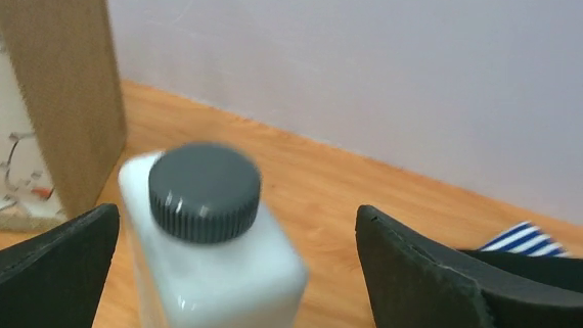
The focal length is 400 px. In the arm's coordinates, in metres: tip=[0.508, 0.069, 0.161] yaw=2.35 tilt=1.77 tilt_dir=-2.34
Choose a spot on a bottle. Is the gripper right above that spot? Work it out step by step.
Bottle: pixel (222, 276)
Going straight down, the gripper lands at: (235, 214)
Error right in the picture: about -0.004 m
Error up in the picture: about -0.035 m
Picture right, in the arm's axes = (cos(yaw), sin(yaw)) = (cos(2.35), sin(2.35)) = (-0.703, 0.711)
Picture up, in the arm's axes = (-sin(yaw), cos(yaw)) = (-0.711, -0.703)
Move = error right * picture right + error up * picture up = -0.004 * (-0.703, 0.711) + (-0.035) * (-0.711, -0.703) = (0.028, 0.022) m
New position = tip + move = (0.508, 0.069) + (0.028, 0.022) = (0.536, 0.091) m
Distance to move = sqrt(0.028^2 + 0.022^2) = 0.036 m
Lined up (within 0.02 m)? 0.036 >= 0.02, so no
